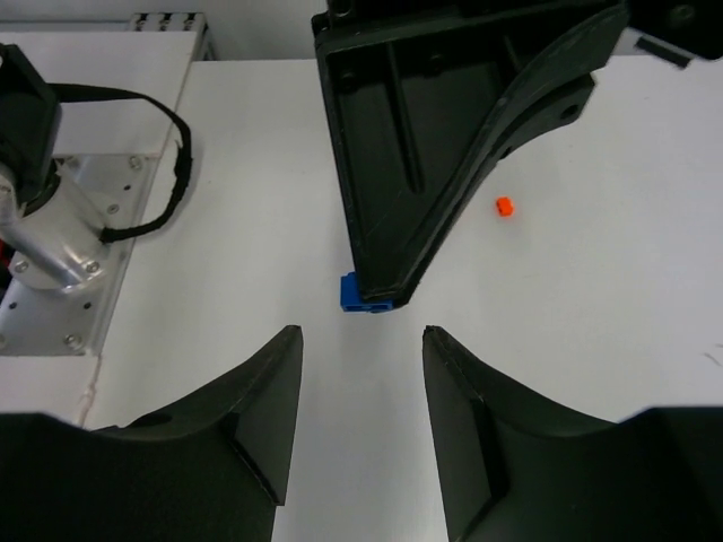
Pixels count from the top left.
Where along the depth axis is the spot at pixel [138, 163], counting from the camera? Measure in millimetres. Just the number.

418

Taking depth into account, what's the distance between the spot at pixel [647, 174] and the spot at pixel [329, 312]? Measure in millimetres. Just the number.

325

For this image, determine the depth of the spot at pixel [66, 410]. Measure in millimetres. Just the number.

311

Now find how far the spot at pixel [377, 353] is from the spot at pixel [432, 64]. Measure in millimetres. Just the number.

228

